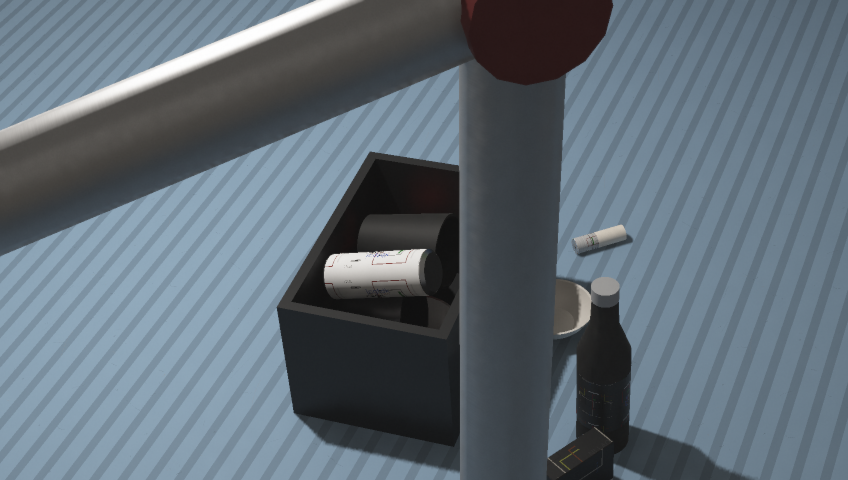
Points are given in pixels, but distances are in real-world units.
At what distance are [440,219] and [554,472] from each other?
0.34 metres

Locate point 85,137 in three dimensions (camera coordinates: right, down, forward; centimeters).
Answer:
(-21.0, -6.4, 96.5)

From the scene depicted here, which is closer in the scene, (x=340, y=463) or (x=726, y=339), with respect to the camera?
(x=340, y=463)

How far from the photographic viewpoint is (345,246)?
1.89m

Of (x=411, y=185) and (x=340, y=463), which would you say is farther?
(x=411, y=185)

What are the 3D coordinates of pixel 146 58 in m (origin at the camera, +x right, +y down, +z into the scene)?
(-0.440, -0.287, 2.466)

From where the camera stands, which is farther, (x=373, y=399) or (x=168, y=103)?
(x=373, y=399)

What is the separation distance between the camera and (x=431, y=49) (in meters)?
0.98

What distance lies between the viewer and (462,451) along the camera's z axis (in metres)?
1.28

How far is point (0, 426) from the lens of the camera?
6.099 ft

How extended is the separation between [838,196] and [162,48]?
1079 mm

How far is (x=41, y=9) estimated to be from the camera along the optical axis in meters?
2.60

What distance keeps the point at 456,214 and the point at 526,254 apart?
2.759 ft

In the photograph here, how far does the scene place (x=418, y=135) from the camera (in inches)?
89.08

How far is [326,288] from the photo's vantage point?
1804 millimetres

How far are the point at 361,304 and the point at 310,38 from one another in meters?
0.87

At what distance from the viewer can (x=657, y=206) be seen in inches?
82.84
